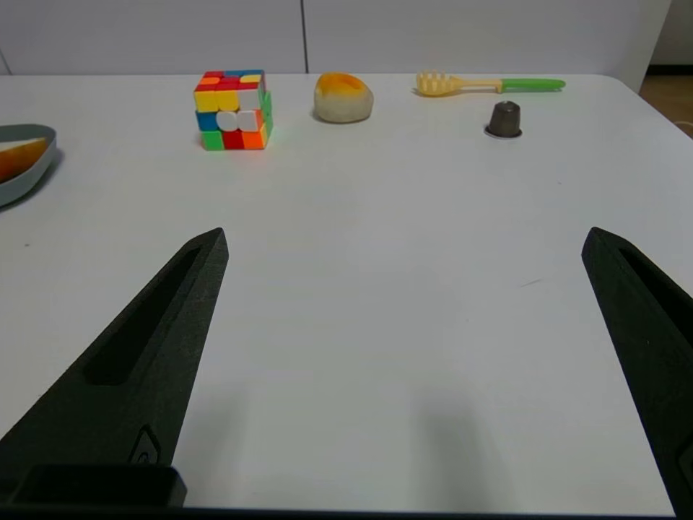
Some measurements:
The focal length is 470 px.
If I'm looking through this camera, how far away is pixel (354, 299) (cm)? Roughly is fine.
30 cm
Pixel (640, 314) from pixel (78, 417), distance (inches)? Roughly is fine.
4 in
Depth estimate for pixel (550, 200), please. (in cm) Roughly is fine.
39 cm
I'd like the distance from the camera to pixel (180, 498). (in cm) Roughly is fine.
7 cm
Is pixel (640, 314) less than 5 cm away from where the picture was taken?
no
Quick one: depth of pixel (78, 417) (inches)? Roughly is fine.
3 in
